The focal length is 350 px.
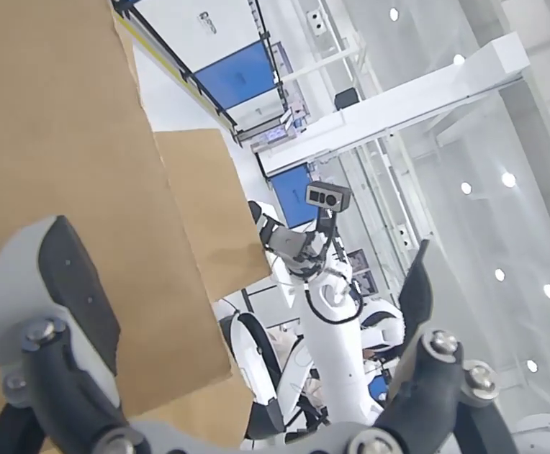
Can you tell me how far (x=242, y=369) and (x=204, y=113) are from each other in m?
3.410

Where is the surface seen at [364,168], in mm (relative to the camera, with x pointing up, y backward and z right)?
(1161, -6979, 1776)

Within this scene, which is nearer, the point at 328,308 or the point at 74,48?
the point at 74,48

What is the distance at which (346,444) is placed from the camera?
0.198 ft

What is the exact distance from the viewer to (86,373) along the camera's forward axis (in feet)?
0.241

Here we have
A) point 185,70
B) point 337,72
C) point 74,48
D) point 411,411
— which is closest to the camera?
point 411,411

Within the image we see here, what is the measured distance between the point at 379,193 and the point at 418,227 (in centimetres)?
96.1

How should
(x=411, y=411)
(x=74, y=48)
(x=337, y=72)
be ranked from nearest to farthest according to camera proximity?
(x=411, y=411) < (x=74, y=48) < (x=337, y=72)

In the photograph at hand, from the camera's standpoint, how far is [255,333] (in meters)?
2.193

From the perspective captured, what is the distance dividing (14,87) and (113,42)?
4.6 centimetres

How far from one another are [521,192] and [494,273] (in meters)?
1.707

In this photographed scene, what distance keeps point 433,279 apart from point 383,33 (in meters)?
7.188

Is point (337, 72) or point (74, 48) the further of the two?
point (337, 72)

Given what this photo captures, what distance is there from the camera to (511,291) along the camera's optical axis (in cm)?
619.4

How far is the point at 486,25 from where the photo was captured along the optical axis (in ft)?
15.318

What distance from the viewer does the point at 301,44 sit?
19.550ft

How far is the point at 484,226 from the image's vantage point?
6.190 metres

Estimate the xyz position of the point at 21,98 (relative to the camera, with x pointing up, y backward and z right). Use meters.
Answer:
(0.055, -0.133, -0.107)

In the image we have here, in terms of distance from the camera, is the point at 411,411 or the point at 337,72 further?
the point at 337,72

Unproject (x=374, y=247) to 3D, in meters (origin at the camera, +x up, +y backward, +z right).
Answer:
(-0.402, -7.057, 1.991)

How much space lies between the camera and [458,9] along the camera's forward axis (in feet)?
15.758

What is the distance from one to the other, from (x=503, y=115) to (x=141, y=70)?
488.4cm

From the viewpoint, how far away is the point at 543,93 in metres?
4.364
